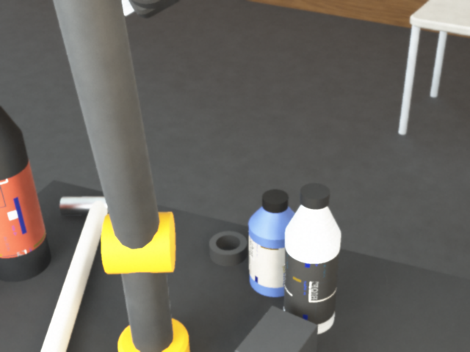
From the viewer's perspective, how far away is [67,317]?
722 mm

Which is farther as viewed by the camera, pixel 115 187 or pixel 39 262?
pixel 39 262

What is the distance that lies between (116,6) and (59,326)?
0.421m

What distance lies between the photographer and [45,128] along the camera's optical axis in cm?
259.0

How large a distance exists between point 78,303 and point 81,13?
17.35 inches

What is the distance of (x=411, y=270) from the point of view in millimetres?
806

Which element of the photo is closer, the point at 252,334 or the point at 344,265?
the point at 252,334

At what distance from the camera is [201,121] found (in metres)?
2.608

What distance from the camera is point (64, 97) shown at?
283.0cm

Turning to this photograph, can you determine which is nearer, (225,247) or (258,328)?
(258,328)

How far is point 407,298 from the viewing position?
766 mm

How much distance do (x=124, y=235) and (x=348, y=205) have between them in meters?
1.589

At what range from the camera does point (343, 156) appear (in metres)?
2.345

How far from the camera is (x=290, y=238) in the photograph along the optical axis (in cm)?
66.7

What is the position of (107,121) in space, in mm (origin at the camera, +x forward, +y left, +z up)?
(465, 93, 40)

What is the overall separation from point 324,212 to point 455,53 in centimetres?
274.6

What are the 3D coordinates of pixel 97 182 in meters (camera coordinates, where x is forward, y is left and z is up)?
(2.239, 0.482, -0.024)
